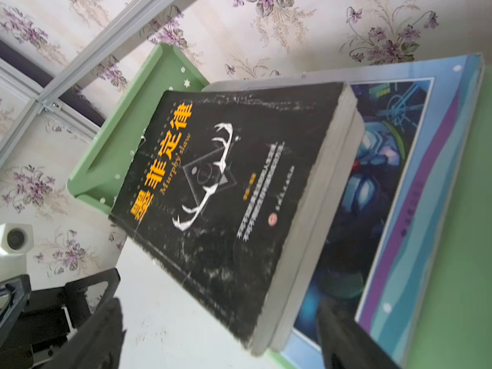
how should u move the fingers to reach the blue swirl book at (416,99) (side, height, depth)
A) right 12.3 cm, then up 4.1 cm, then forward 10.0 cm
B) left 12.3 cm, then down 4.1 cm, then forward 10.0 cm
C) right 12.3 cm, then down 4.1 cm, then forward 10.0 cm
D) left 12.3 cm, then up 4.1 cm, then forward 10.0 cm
A) right 12.3 cm, then up 4.1 cm, then forward 10.0 cm
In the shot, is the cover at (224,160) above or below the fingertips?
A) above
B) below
A) above
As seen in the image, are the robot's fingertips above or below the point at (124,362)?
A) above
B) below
A) above
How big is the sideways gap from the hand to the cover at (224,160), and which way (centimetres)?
right 0.8 cm
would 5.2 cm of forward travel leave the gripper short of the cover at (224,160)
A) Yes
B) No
A) Yes
